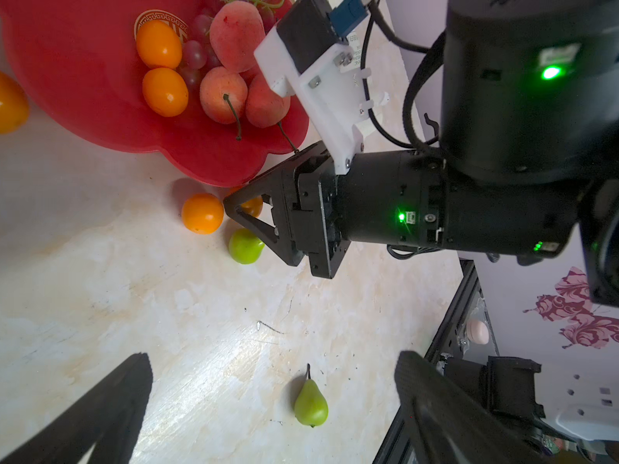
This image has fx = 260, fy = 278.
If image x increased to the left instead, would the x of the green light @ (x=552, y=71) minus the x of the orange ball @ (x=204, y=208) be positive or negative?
negative
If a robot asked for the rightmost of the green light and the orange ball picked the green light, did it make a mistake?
no
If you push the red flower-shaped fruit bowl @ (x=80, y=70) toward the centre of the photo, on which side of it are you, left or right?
left
